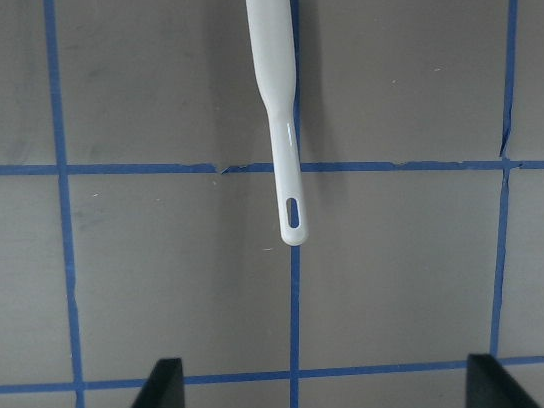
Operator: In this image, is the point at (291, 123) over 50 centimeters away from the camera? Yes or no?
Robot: no
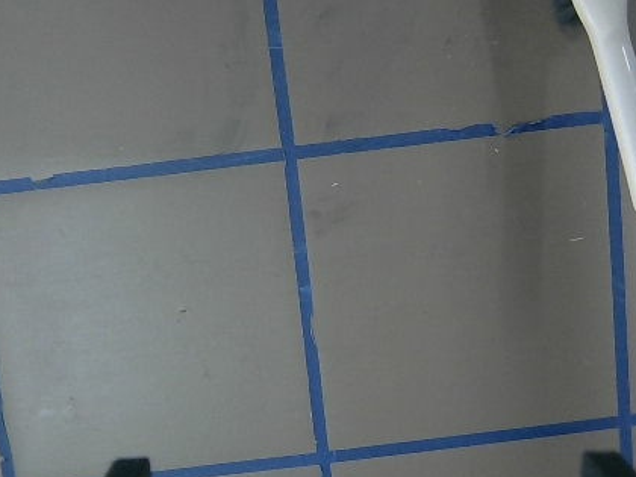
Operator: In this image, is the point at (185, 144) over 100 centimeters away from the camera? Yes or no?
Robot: no
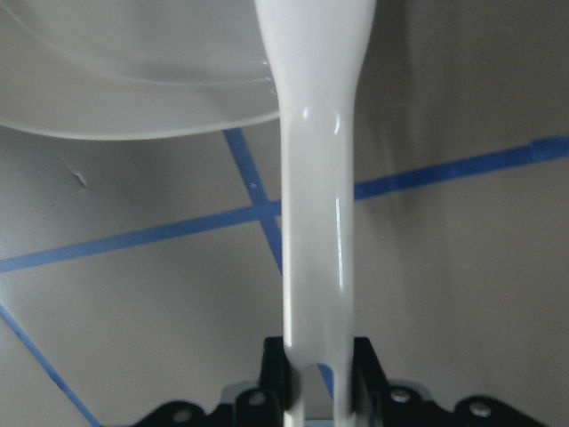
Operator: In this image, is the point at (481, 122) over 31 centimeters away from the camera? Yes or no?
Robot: no
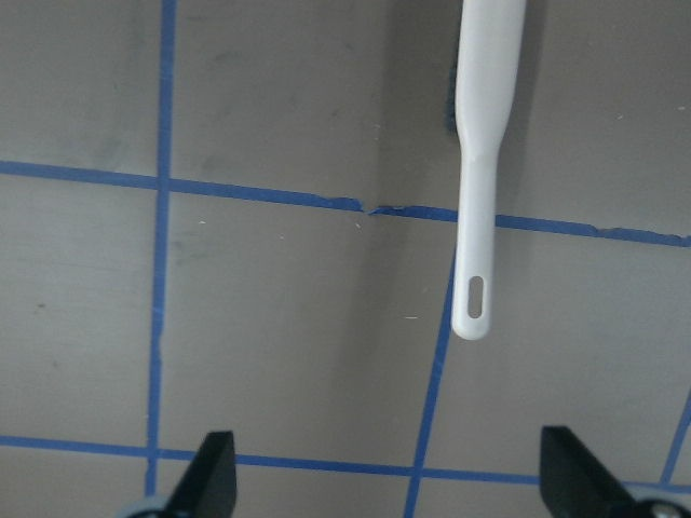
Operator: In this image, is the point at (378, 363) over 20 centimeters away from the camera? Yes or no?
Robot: yes
